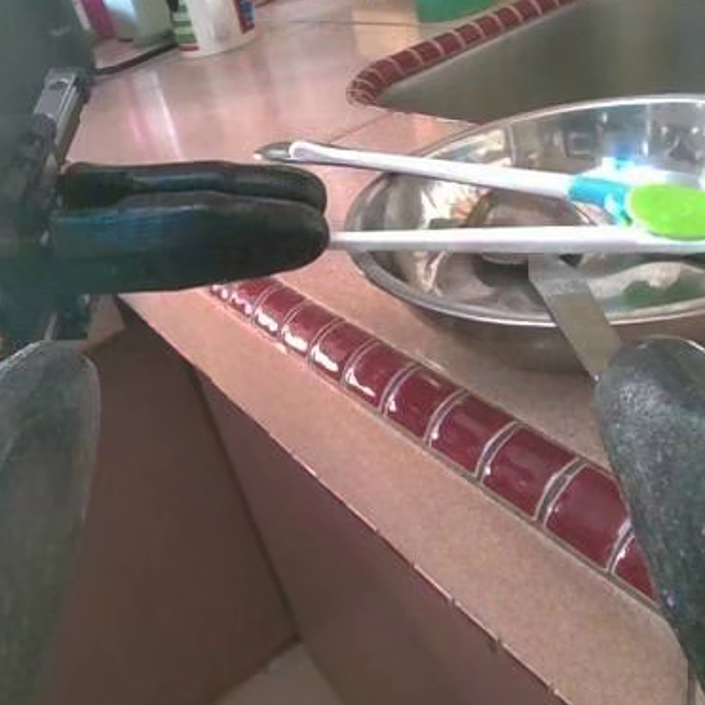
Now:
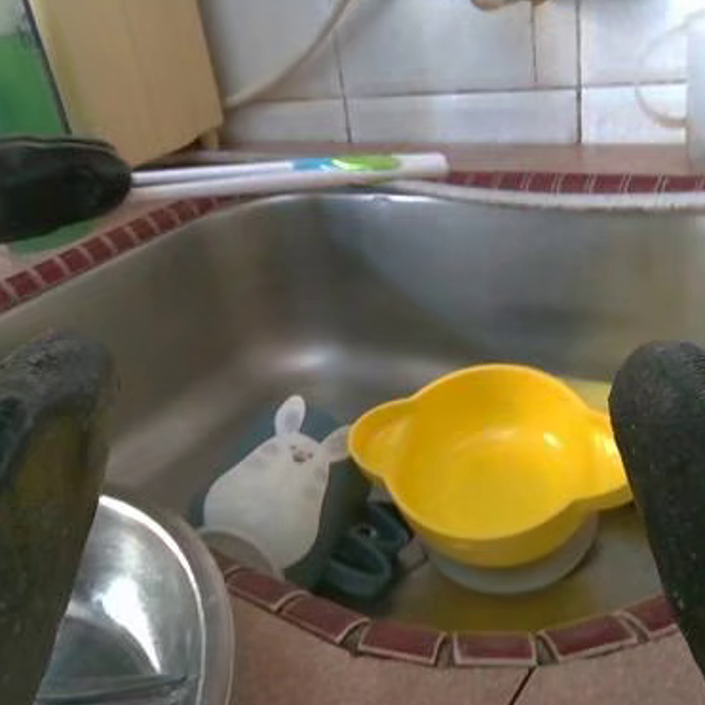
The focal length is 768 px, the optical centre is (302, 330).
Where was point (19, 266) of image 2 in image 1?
[435, 31]
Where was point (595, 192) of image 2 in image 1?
out of view
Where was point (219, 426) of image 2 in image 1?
hidden
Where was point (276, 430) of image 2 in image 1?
hidden
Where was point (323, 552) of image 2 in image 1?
out of view
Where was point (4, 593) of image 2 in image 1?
on the gripper
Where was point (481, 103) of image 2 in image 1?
out of view
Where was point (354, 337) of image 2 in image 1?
out of view
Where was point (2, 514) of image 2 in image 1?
on the gripper
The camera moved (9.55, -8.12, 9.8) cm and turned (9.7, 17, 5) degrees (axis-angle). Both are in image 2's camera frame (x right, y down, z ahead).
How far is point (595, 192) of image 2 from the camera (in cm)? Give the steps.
In image 1: out of view, so can't triangulate
Depth by eye: about 43.5 cm
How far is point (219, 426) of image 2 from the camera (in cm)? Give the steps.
In image 1: hidden, so can't triangulate
Depth by eye: about 56.7 cm
